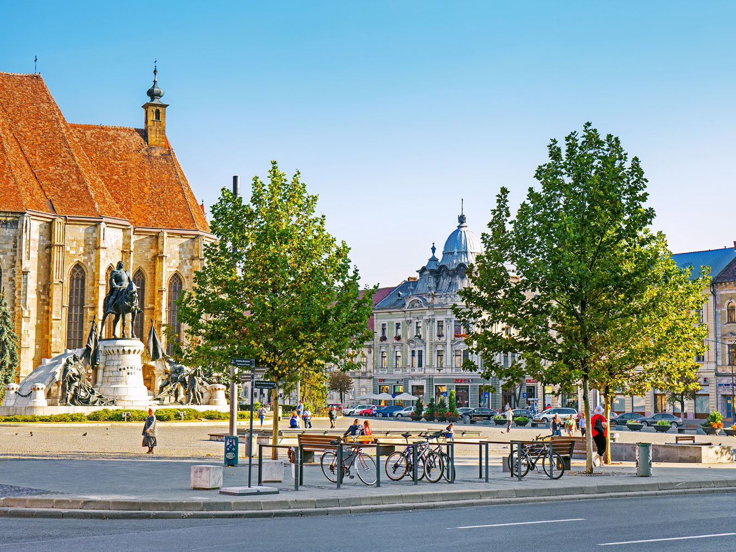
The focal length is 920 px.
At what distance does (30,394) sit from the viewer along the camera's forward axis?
145ft

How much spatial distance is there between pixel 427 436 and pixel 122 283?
910 inches

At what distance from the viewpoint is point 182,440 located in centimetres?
3451

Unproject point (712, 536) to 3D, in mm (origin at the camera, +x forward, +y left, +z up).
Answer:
(11835, -4439, -3360)

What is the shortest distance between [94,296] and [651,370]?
132 feet

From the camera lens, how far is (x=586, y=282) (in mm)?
21895

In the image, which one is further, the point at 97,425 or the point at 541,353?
the point at 97,425

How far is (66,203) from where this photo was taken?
57.9 m

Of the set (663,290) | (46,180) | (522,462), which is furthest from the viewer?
(46,180)

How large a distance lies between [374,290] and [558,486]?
32.5 feet

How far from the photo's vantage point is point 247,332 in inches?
1019

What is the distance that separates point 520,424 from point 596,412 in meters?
36.3

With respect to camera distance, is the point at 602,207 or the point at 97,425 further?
the point at 97,425

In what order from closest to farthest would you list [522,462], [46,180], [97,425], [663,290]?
[522,462] < [663,290] < [97,425] < [46,180]

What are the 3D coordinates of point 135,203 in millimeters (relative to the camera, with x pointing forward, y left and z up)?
(64557, 16198, 5068)

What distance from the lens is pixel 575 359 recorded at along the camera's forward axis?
22.5m

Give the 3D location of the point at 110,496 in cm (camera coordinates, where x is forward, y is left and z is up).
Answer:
(1569, 436, -372)

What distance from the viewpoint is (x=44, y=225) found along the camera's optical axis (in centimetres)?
5626

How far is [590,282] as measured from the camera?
71.3 feet

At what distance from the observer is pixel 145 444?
89.8 ft

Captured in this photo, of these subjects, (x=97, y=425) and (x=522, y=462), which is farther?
(x=97, y=425)

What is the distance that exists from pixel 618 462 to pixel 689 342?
4.06 m

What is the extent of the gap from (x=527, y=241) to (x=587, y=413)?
14.7ft
